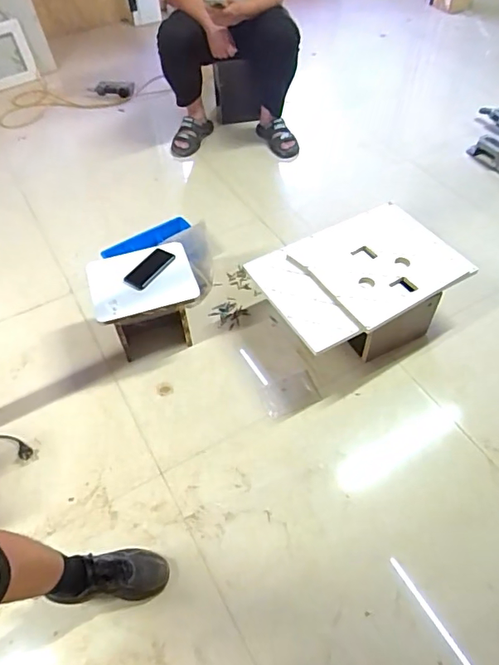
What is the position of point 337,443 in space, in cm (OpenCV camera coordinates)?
(25.2, 31.5, 138.5)

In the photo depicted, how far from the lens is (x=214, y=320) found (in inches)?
66.27

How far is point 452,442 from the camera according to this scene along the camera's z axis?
54.72 inches

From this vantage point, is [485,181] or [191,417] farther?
[485,181]

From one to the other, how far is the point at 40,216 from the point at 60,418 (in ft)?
3.941

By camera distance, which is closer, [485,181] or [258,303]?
[258,303]

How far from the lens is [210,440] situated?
1411 mm

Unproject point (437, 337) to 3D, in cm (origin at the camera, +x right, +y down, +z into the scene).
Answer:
(63.2, 1.5, 163.7)

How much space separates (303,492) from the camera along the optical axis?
130.3 centimetres

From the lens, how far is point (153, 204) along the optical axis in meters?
2.145

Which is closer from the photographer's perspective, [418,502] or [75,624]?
[75,624]

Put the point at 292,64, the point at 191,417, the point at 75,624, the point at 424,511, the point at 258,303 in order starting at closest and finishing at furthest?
the point at 75,624, the point at 424,511, the point at 191,417, the point at 258,303, the point at 292,64

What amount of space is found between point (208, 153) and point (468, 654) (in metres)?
2.167

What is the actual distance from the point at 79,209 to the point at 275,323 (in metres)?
1.177

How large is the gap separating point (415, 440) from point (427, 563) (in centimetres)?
32.7

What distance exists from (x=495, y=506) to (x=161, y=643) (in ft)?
2.944

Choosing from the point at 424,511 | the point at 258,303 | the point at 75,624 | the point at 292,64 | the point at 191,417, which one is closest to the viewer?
the point at 75,624

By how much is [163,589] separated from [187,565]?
7.6cm

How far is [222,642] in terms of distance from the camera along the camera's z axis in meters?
1.115

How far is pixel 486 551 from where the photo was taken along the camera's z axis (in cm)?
120.5

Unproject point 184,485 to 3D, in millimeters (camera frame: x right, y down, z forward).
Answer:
(-179, 420, 1333)

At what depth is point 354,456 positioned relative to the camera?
136.0 cm

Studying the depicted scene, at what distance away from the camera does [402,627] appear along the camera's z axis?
111.3 centimetres
